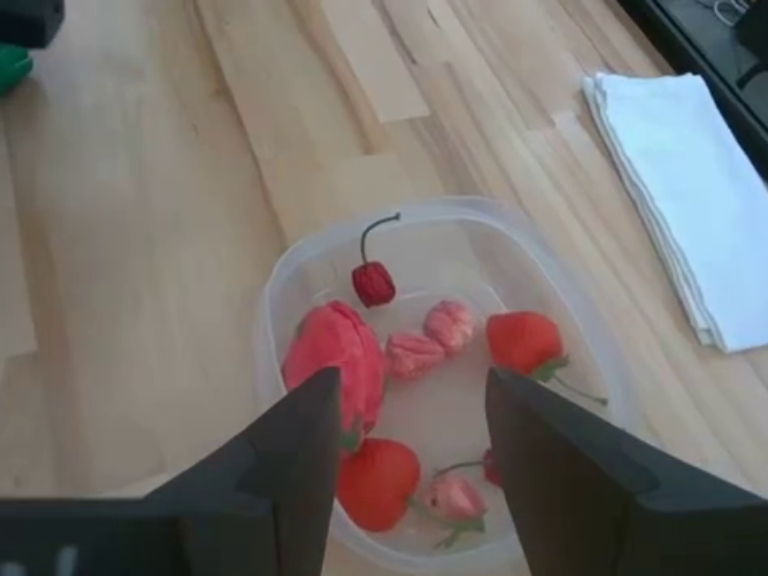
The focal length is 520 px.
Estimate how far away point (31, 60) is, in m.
0.319
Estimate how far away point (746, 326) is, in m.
0.333
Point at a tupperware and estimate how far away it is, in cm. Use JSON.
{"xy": [463, 250], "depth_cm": 33.0}
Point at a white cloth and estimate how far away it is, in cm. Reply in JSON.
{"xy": [751, 289], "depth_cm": 34.9}
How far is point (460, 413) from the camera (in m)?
0.278
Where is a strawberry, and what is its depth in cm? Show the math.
Pixel: (378, 481)
Edges: (357, 524), (395, 440)
Size in the image = √((395 − 357)² + (524 − 440)²) = 92 px
Actual size ≈ 3.9 cm
Depth = focal length × actual size / size in the image = 520 × 3.9 / 92 = 22.0 cm
